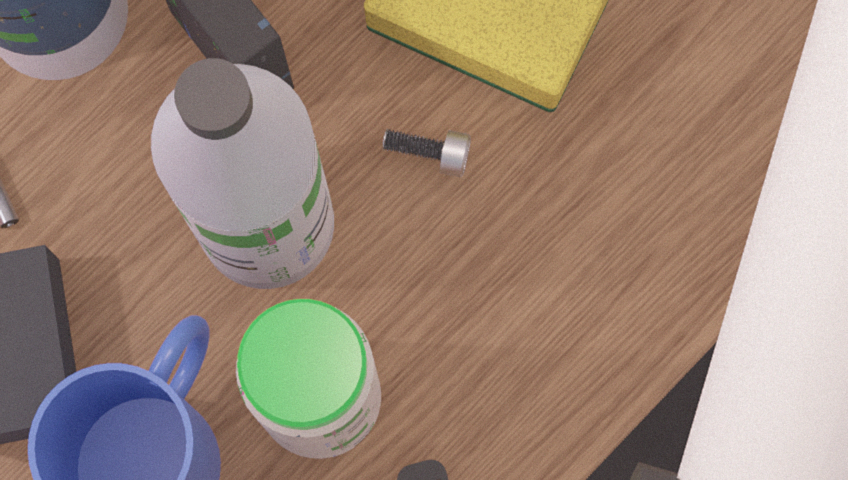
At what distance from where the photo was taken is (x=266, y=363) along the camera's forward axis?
77.3 centimetres

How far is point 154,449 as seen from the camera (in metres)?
0.880

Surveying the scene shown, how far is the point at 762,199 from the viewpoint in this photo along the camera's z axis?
19.11 inches

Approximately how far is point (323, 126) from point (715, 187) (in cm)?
20.6

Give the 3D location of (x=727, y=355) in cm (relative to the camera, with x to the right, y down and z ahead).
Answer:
(8.3, 3.2, 48.3)

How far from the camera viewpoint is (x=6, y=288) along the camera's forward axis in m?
0.869

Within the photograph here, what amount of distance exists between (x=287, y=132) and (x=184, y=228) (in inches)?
7.24

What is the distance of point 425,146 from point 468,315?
0.089 m

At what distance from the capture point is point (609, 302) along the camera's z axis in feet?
2.947

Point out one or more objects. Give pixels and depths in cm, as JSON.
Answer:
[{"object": "bolt", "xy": [439, 150], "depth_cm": 90.2}, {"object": "mug", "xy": [128, 419], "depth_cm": 88.4}]

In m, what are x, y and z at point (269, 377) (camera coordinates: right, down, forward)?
(-0.068, 0.060, 0.771)

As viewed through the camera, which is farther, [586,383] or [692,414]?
[692,414]

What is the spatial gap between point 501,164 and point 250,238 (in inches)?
6.94

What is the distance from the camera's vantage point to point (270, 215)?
2.505 ft

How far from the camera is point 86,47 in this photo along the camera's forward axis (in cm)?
90.1

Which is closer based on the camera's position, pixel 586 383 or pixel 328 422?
pixel 328 422

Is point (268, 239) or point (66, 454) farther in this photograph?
point (66, 454)

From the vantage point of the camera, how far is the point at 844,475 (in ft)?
1.549
